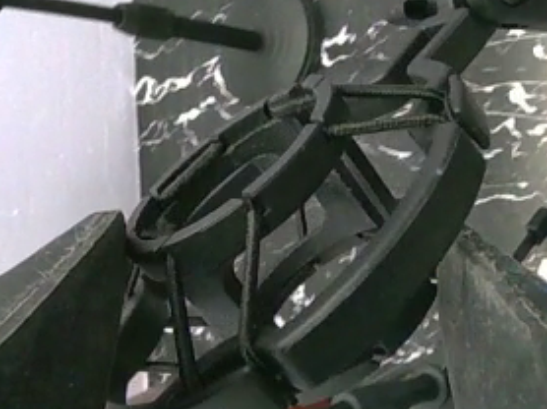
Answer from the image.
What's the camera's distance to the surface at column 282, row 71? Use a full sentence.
The surface at column 282, row 71 is at a depth of 60.4 cm.

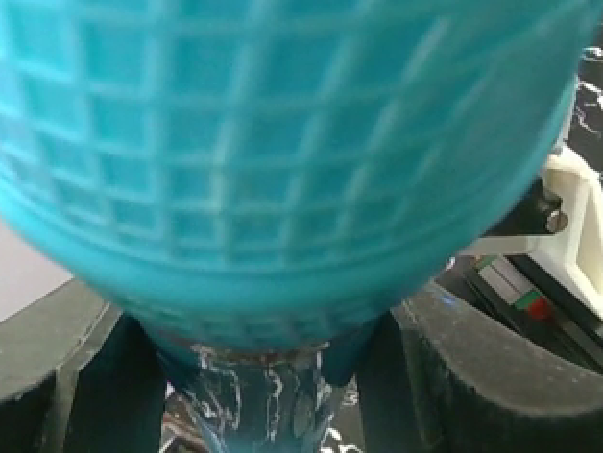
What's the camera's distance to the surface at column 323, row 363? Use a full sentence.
The surface at column 323, row 363 is at a depth of 11.2 cm.

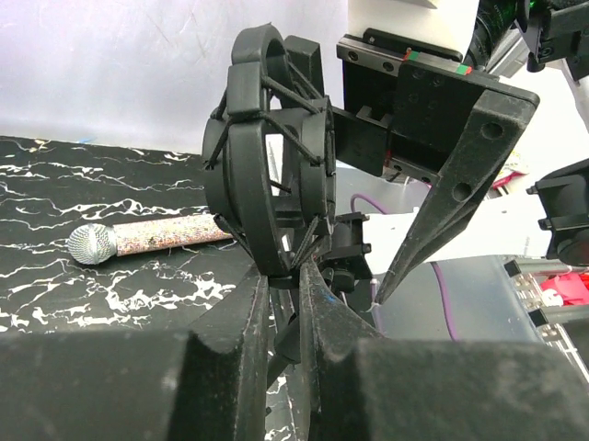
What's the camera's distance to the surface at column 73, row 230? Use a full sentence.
The surface at column 73, row 230 is at a depth of 47.3 cm.

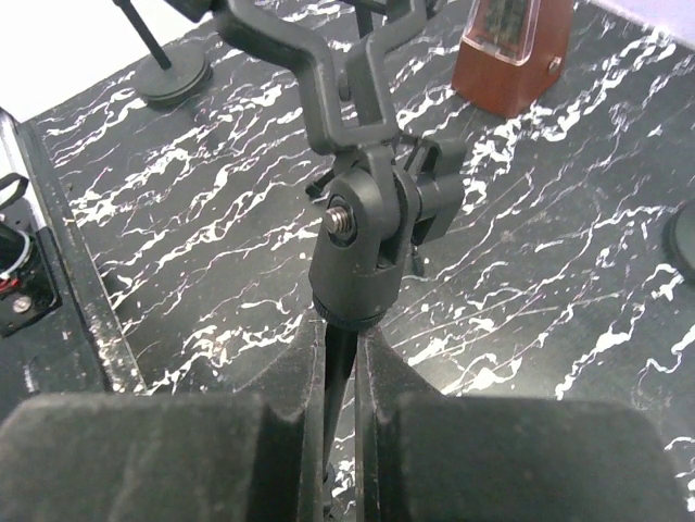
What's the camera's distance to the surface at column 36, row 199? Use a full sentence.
The surface at column 36, row 199 is at a depth of 55.5 cm.

